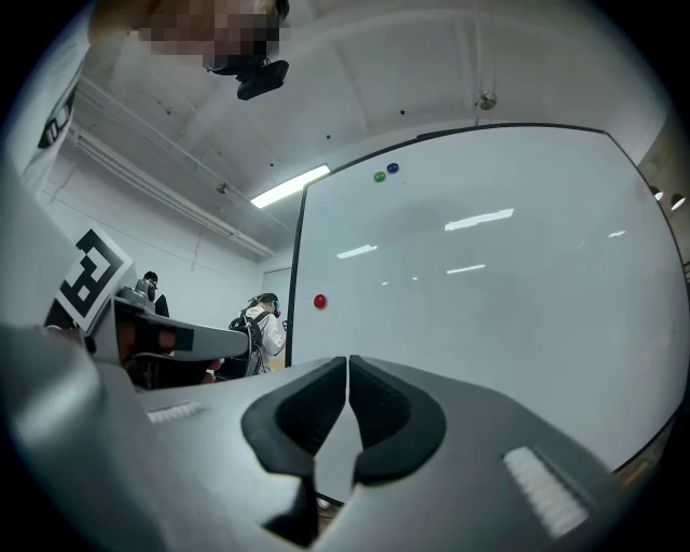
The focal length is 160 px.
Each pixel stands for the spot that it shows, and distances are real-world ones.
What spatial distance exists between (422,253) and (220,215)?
3344 mm

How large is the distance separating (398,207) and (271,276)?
3380 millimetres

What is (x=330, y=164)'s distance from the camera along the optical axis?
92.04 inches

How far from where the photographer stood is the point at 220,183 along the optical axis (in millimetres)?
1714

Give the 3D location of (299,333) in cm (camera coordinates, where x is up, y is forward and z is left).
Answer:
(-13.4, 34.9, 10.7)

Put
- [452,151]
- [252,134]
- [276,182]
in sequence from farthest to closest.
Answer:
[276,182] → [252,134] → [452,151]

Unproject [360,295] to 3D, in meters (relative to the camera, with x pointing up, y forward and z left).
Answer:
(-0.041, 0.310, -0.028)

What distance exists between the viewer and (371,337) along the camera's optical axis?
10.88 inches

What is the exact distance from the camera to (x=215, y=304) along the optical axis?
2415 millimetres

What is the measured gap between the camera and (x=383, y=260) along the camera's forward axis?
30.9 cm

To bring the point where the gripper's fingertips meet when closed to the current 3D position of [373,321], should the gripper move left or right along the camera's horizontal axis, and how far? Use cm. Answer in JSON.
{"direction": "right", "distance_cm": 5.6}

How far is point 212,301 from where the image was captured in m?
2.387

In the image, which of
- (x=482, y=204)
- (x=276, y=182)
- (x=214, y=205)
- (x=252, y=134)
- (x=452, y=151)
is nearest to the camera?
(x=482, y=204)

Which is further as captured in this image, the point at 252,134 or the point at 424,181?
the point at 252,134

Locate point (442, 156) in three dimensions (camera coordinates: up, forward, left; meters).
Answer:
(0.287, 0.310, -0.234)

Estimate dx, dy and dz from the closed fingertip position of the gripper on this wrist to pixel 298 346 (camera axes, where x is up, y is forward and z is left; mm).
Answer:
(-108, 234, 101)

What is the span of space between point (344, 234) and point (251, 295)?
343.9 cm

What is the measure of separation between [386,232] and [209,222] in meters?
3.074

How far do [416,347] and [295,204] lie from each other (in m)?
3.134

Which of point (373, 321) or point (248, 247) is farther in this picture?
point (248, 247)

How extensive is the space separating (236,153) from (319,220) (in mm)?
3058

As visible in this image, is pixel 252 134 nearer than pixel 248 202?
Yes

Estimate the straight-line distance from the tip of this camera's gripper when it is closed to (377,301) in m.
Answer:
0.195

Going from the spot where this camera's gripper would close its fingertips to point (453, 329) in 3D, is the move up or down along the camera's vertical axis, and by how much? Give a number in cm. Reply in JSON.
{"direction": "down", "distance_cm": 3.2}

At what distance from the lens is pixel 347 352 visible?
0.941 ft

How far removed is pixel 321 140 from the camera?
2081 mm

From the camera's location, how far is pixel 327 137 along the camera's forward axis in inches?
80.07
